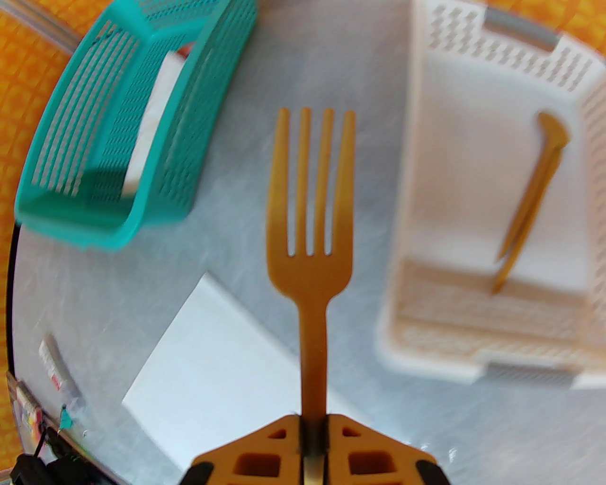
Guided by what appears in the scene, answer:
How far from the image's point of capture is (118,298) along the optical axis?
310mm

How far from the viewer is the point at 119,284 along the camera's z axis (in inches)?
12.24

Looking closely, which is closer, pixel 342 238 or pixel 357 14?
pixel 342 238

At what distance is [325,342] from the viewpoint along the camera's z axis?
8.5cm

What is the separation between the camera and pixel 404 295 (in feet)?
0.80

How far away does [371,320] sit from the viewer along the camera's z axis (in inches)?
9.83

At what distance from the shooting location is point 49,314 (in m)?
0.35

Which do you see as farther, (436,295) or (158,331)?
(158,331)

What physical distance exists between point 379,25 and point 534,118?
195 millimetres

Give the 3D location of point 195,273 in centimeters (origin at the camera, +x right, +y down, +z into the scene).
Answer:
(-10.5, 1.2, 28.8)

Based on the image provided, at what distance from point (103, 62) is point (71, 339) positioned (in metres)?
0.39

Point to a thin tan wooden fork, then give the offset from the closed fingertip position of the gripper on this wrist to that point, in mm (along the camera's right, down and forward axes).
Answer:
(310, 275), offset (-1, -44, -1)

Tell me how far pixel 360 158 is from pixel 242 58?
0.633 feet

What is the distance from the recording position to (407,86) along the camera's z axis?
0.26 metres

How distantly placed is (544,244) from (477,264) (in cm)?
7.4

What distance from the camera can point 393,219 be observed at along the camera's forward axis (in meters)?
0.25

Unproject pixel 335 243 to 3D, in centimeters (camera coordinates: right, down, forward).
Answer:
(0.8, -0.5, 9.0)

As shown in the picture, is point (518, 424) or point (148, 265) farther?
point (148, 265)
